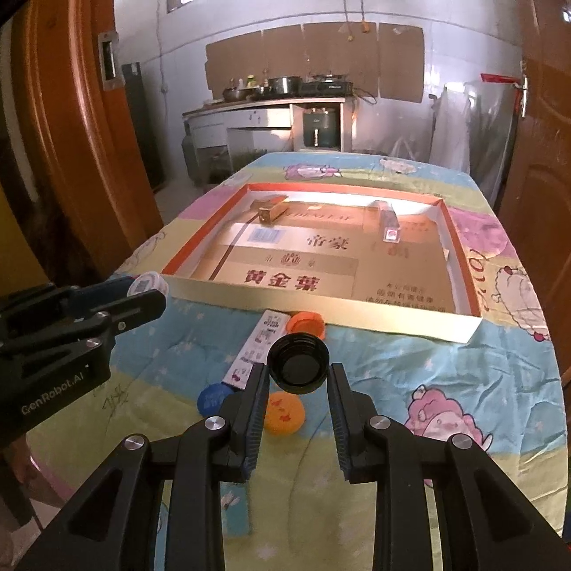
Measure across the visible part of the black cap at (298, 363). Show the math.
Physical span ≈ 3.0 cm
Opposite edges: (298, 332), (298, 394)
Apparent span = 394 - 332 = 62 px
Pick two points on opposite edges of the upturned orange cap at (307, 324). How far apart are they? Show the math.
Physical span ≈ 3.0 cm
Opposite edges: (288, 321), (324, 327)
Apparent span = sqrt((324 - 288)^2 + (327 - 321)^2) = 36 px
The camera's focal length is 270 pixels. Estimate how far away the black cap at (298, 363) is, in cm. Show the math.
Distance = focal length * physical span / apparent span = 270 * 3.0 / 62 = 13.1 cm
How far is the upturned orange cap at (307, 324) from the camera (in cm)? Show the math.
Distance = focal length * physical span / apparent span = 270 * 3.0 / 36 = 22.5 cm
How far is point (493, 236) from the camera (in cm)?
31.8
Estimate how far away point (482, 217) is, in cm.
36.4
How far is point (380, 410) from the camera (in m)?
0.17
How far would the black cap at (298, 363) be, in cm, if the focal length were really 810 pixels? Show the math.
Distance = focal length * physical span / apparent span = 810 * 3.0 / 62 = 39.2 cm
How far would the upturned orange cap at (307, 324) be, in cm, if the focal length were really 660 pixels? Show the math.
Distance = focal length * physical span / apparent span = 660 * 3.0 / 36 = 55.0 cm
